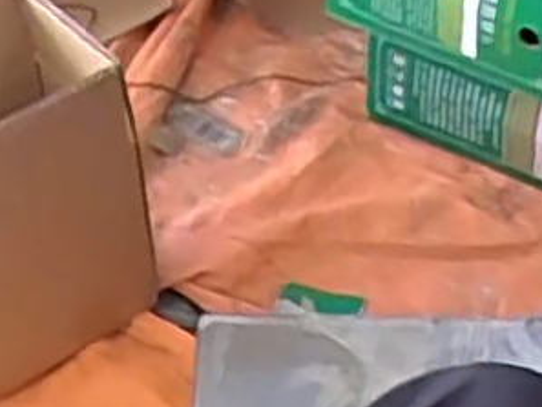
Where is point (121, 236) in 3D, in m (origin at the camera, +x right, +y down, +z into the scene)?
(-0.122, 0.027, 0.982)

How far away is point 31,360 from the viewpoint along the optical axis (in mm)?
1009

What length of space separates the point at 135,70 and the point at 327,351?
1.606ft

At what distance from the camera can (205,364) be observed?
86.6cm

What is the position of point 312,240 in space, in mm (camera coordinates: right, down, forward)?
(37, 33, 1093)

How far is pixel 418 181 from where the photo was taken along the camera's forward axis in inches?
45.62

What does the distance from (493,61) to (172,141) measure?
33.0 centimetres

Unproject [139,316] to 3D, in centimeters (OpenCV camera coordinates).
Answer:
(-11.2, 9.7, 102.7)

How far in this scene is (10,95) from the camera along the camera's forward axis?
964 millimetres

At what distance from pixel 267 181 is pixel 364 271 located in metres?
0.130

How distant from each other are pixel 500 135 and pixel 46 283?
1.456ft

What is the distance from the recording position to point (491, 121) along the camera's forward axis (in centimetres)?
112.7

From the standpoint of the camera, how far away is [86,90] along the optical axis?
2.762ft

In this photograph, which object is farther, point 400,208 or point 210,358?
point 400,208

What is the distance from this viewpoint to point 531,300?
3.510ft

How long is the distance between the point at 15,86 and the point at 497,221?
44.9 cm

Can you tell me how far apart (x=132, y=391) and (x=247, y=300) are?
13.2cm

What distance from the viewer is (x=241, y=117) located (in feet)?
4.030

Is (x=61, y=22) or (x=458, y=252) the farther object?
(x=458, y=252)

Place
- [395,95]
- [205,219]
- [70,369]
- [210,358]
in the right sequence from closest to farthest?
1. [210,358]
2. [70,369]
3. [205,219]
4. [395,95]

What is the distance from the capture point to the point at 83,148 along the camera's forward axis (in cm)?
89.0

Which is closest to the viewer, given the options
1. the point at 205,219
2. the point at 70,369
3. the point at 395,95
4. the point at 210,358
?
the point at 210,358
